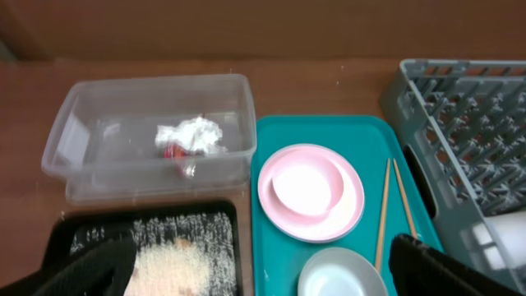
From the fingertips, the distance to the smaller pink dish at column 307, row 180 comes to 39.9 centimetres.
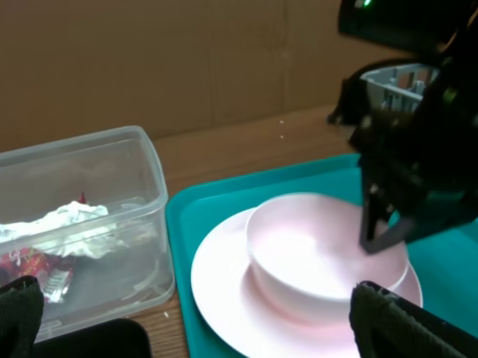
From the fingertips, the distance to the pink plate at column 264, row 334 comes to 18.3 centimetres.
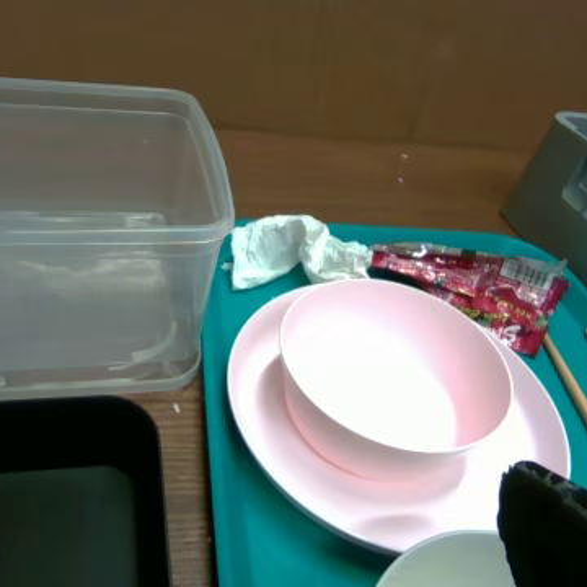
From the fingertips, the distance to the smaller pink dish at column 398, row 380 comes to 23.9 centimetres.
